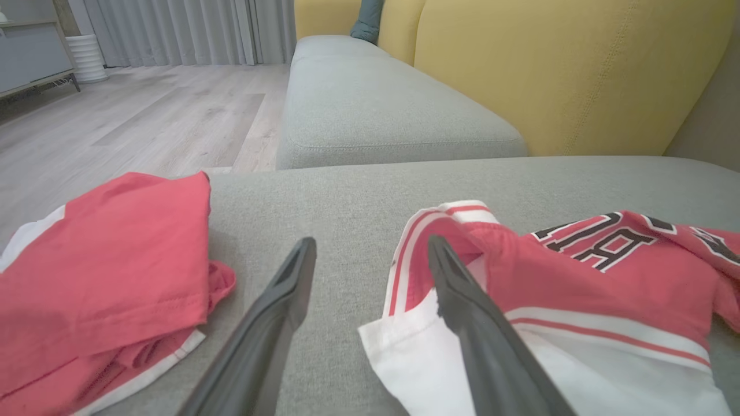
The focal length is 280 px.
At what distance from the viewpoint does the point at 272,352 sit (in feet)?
0.218

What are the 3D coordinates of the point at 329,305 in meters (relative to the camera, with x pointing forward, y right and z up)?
(0.202, -0.029, -0.061)

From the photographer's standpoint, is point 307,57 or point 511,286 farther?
point 307,57

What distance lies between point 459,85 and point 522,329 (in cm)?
103.6

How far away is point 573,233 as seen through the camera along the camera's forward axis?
225mm

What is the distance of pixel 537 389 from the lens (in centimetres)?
5.5

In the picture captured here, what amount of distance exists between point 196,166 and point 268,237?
1125 millimetres

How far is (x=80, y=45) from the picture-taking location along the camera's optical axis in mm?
2169

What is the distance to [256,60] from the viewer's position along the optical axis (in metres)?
3.180

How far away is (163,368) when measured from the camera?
0.161m

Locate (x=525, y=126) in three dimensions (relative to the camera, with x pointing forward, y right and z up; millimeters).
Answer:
(692, 386, 233)

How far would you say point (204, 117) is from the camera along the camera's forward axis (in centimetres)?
167.3

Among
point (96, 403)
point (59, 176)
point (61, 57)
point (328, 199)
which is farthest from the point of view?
point (61, 57)

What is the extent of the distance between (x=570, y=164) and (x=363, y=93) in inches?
20.21

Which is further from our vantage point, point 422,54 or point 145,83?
point 145,83

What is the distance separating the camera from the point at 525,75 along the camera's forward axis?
681mm

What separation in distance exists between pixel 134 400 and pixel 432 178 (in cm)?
34.0

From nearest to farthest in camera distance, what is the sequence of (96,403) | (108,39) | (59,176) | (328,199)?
(96,403) → (328,199) → (59,176) → (108,39)

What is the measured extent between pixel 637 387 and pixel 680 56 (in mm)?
681

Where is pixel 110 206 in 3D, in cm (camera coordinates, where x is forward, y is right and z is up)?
(21.6, -20.5, 1.1)

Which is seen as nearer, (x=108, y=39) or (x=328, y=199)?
(x=328, y=199)

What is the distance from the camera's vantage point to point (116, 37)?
2819 mm

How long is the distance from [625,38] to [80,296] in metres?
0.794
